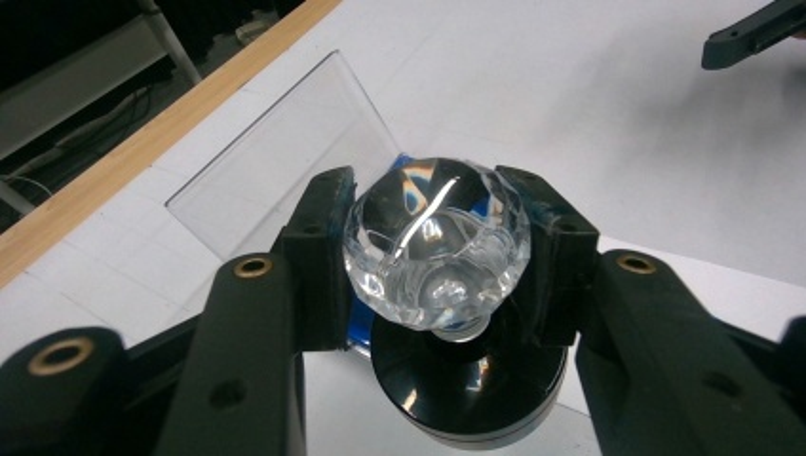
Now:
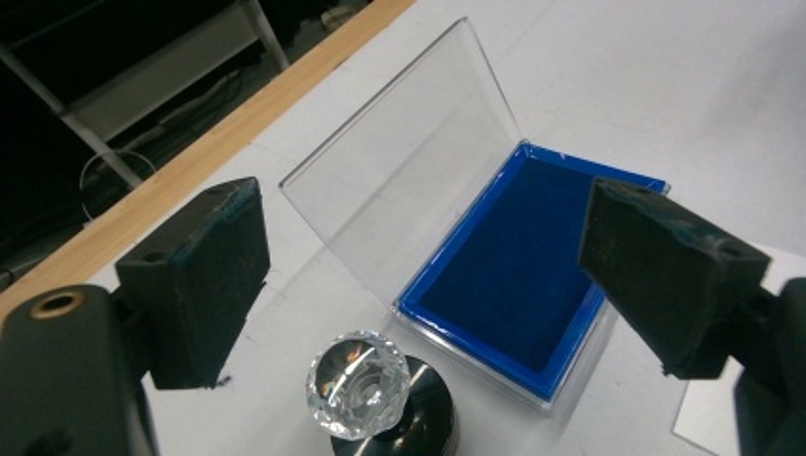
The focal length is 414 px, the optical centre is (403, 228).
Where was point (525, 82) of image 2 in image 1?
[409, 101]
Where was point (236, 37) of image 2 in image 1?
[142, 52]
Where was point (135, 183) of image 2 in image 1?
[27, 210]
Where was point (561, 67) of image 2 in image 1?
[440, 87]
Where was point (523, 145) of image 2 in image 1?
[401, 158]
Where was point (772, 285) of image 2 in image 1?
hidden
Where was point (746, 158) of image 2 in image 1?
[577, 162]
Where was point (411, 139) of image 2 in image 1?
[294, 157]
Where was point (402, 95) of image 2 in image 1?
[281, 120]
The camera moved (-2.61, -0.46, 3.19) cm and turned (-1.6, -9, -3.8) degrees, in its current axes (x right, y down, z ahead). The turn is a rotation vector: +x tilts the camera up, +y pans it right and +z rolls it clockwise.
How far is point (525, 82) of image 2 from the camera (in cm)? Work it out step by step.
In image 1: (409, 101)
Lens distortion: small
With the camera's turn undone = (409, 101) rotated by (1.6, 9, 3.8) degrees = (484, 89)
Shift in x = 484 − 525 = -41 px
Pixels from centre = 484 − 403 = 81 px
Depth = (focal length × move right − pixels from centre × move ahead) ÷ shift = (414 × (-2.61) − 81 × 3.19) ÷ (-41) = (-1080.54 − 258.39) ÷ (-41) = -1338.93 ÷ (-41) = 32.7 cm
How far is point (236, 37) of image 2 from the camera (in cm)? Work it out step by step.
In image 1: (142, 52)
Lens distortion: small
With the camera's turn undone = (142, 52) rotated by (1.6, 9, 3.8) degrees = (234, 39)
Shift in x = 234 − 236 = -2 px, too small to triangulate
Depth ≈ 160.9 cm
